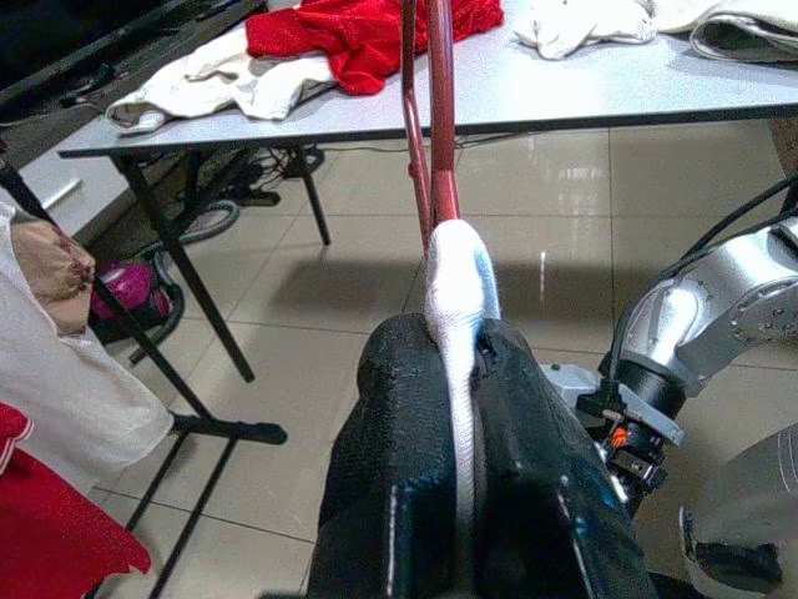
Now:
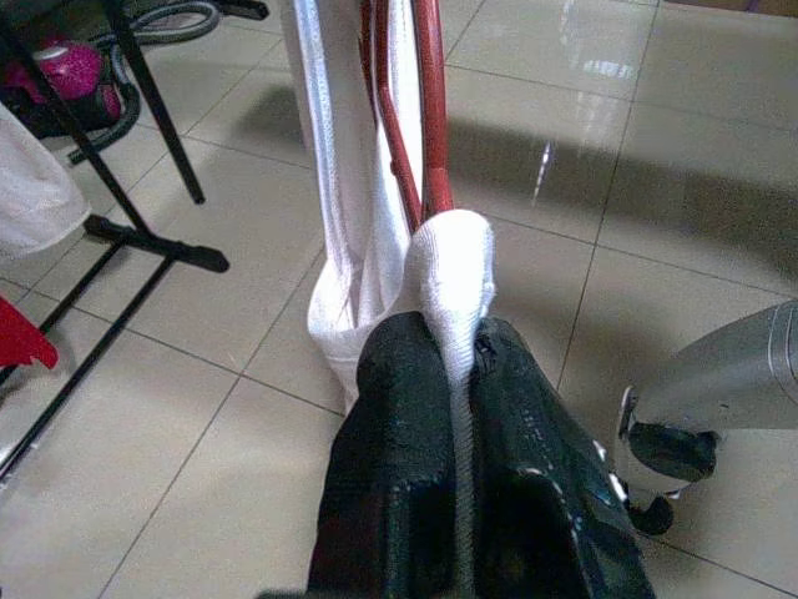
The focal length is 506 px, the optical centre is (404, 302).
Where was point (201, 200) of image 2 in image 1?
[251, 377]
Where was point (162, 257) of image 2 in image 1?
[226, 439]
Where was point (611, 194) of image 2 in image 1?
[614, 304]
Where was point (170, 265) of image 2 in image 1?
[233, 445]
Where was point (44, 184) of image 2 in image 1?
[136, 408]
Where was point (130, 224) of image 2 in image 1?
[192, 412]
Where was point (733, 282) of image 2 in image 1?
[748, 368]
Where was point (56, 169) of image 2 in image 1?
[146, 393]
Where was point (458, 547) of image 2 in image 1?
on the gripper
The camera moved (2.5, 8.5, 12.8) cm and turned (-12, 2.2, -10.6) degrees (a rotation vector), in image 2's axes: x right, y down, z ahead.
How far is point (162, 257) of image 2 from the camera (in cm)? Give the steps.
In image 1: (226, 439)
Lens distortion: small
Without the rotation = (226, 439) rotated by (12, -2.2, 10.6) degrees = (197, 296)
Disparity in y = 296 - 257 = 39 px
Pixels from centre = 296 - 302 = -6 px
Depth = (focal length * move down - pixels from centre * move ahead) / disparity = (506 * 8.5 - (-6) * 12.8) / 39 = (4301 - (-76.8)) / 39 = 4377.8 / 39 = 112.3 cm
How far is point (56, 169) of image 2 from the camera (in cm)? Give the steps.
In image 1: (146, 393)
Lens distortion: small
Without the rotation = (146, 393) rotated by (12, -2.2, 10.6) degrees = (120, 236)
Disparity in y = 236 - 169 = 67 px
Pixels from centre = 236 - 302 = -66 px
Depth = (focal length * move down - pixels from centre * move ahead) / disparity = (506 * 8.5 - (-66) * 12.8) / 67 = (4301 - (-844.8)) / 67 = 5145.8 / 67 = 76.8 cm
